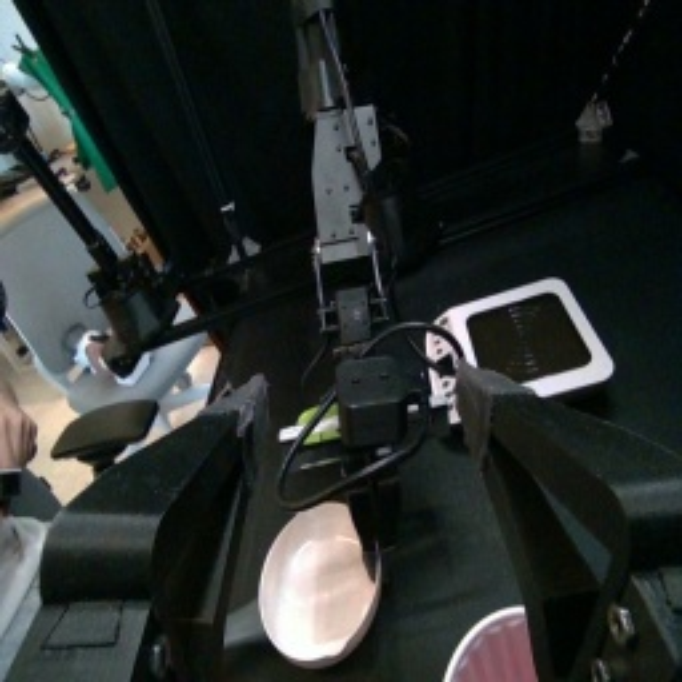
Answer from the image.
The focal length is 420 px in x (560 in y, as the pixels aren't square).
Input: Please identify which of pixel column 297, row 579 and pixel column 142, row 310 is nearest the camera.
Output: pixel column 297, row 579
Input: How far apart are pixel column 230, row 81 and pixel column 472, row 504 in real space, point to point? Report lengths in cm.
Output: 66.0 centimeters
Input: How far away does pixel column 472, row 504 sit from the point where this was shot? Report lengths in cm.
Output: 41.4 centimeters
